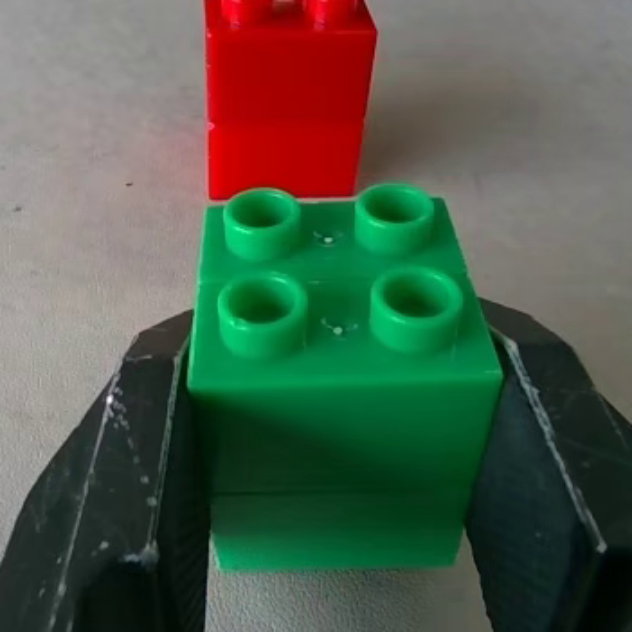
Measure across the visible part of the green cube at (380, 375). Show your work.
Real size ≈ 3.1 cm
Edge pixels: (189, 379), (499, 374)
Size in pixels = √((499 − 189)² + (379 − 374)²) = 310 px
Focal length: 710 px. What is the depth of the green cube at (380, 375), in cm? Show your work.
Depth = focal length × real size ÷ size in pixels = 710 × 3.1 ÷ 310 = 7.1 cm
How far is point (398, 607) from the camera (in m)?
0.084
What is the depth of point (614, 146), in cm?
17.0
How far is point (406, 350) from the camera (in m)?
0.072
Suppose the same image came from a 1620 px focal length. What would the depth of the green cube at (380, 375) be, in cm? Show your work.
Depth = focal length × real size ÷ size in pixels = 1620 × 3.1 ÷ 310 = 16.2 cm
